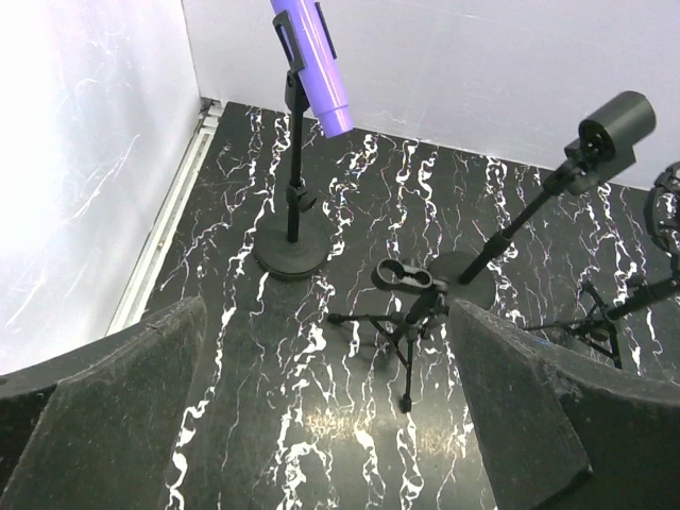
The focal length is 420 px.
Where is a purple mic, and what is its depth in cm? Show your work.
Pixel: (301, 26)
Opposite edges: (294, 71), (334, 57)
Size in pixels = √((334 − 294)² + (71 − 57)²) = 42 px
Physical size ≈ 3.4 cm
Distance = focal length × physical size / size in pixels = 420 × 3.4 / 42 = 34.0 cm
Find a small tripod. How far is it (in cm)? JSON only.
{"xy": [414, 281], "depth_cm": 40.0}
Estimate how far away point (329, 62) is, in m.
0.339
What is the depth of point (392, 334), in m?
0.565
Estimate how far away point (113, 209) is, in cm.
53.5
